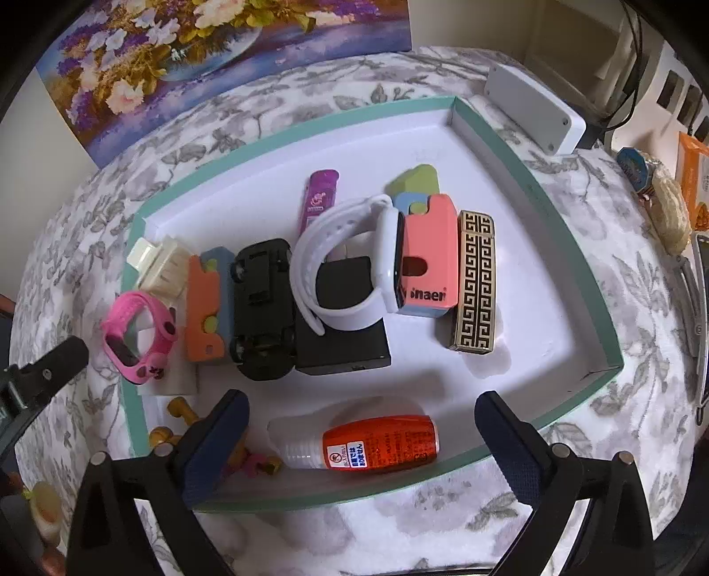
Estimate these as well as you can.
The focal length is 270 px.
Input: How far apart, point to point, are the teal-rimmed tray near column 571, row 248 and the spot at column 429, row 376?
A) 114 millimeters
B) 72 millimeters
Output: A)
Input: How far apart, point to point, are the spot at column 146, row 408 and the spot at column 269, row 524?
A) 234 millimeters
B) 52 millimeters
C) 111 millimeters
D) 495 millimeters
Output: C)
Input: How far apart, point to point, are the spot at column 577, row 193 and the spot at column 253, row 379?
A) 273 millimeters
B) 139 millimeters
Output: A)
Input: How far apart, point to point, are the spot at column 477, row 381 and the spot at column 492, row 528?
A) 186 millimeters
B) 93 millimeters
Output: B)
Input: Along the viewing direction, how far away is the spot at column 146, row 408?
A) 78 millimeters
B) 45 millimeters
C) 134 millimeters
Output: C)
